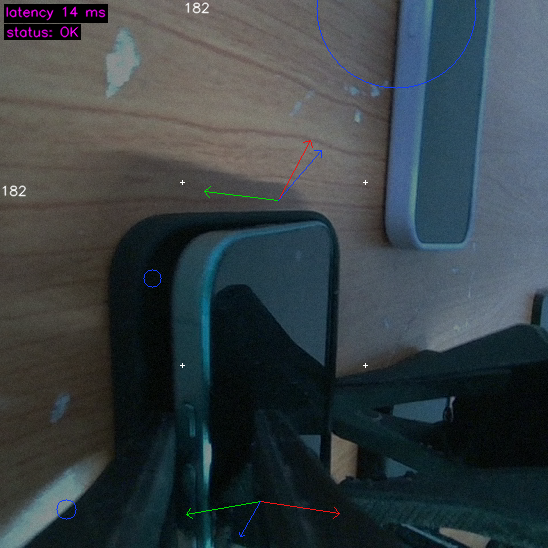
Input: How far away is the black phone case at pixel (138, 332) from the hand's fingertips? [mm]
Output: The gap is 29 mm.
